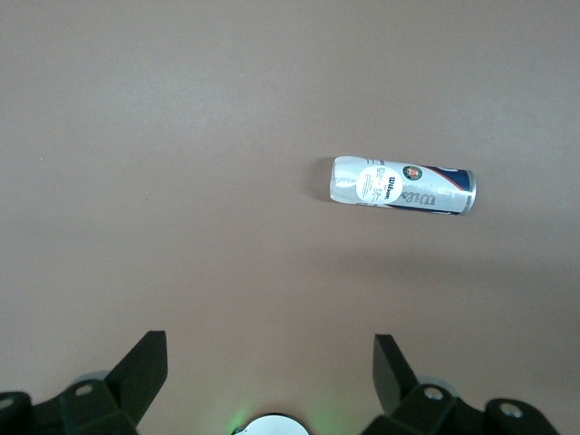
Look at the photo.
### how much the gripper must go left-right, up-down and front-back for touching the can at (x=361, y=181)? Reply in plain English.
11 cm to the right, 9 cm up and 38 cm forward, relative to the hand.

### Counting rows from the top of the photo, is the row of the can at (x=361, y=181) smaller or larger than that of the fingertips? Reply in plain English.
The row number is smaller for the can at (x=361, y=181).

